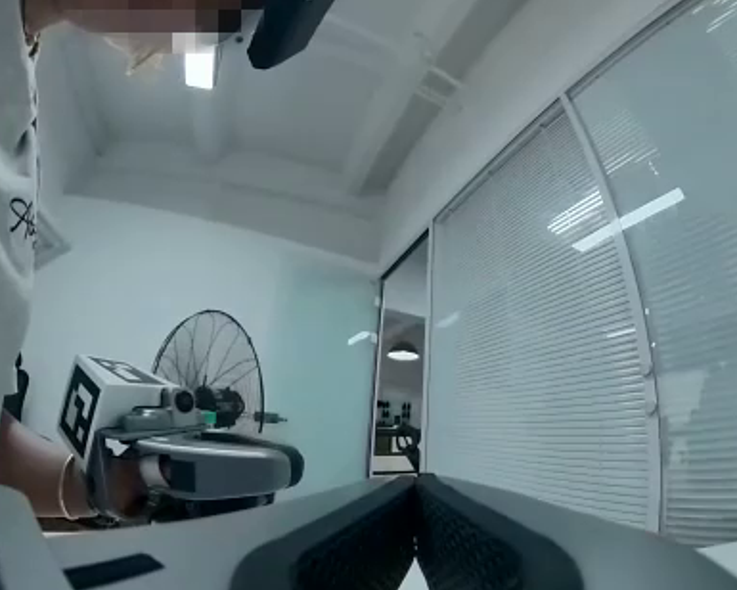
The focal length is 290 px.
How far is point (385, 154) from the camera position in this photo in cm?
270.8

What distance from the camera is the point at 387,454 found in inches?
82.43

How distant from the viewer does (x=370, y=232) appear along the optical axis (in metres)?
2.810

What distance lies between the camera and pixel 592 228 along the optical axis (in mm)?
759

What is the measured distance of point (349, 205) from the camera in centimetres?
286.3

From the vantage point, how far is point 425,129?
240.1cm

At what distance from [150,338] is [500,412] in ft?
7.307

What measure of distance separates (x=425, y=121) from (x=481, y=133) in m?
1.009

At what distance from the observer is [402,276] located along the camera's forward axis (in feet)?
8.076

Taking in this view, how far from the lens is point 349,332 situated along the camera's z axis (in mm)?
2347

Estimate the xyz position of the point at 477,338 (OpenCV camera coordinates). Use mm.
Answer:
(472, 183, 1183)

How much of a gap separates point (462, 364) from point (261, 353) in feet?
4.796

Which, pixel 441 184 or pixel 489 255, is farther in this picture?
pixel 441 184

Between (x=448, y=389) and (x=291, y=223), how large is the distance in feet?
6.492

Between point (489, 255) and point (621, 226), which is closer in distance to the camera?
point (621, 226)

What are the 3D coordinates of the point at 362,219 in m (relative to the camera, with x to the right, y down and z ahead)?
(-0.065, -0.741, 2.849)

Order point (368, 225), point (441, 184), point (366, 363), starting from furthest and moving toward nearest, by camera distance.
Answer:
point (368, 225), point (366, 363), point (441, 184)

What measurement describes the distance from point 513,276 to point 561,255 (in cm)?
22.9

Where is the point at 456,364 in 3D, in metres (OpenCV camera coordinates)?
(0.408, 0.325, 1.277)

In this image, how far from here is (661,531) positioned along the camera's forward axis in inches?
12.10

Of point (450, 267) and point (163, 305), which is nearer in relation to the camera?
point (450, 267)

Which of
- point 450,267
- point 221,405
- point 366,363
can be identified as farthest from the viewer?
point 366,363

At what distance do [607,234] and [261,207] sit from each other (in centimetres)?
252.5
